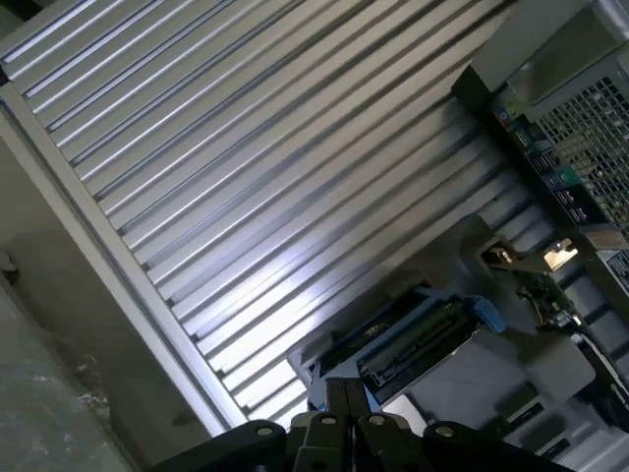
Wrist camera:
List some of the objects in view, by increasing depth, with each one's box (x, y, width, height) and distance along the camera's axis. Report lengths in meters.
- gray plastic device: [472, 0, 157, 250], 0.245 m
- clear plastic bag: [0, 284, 129, 188], 1.021 m

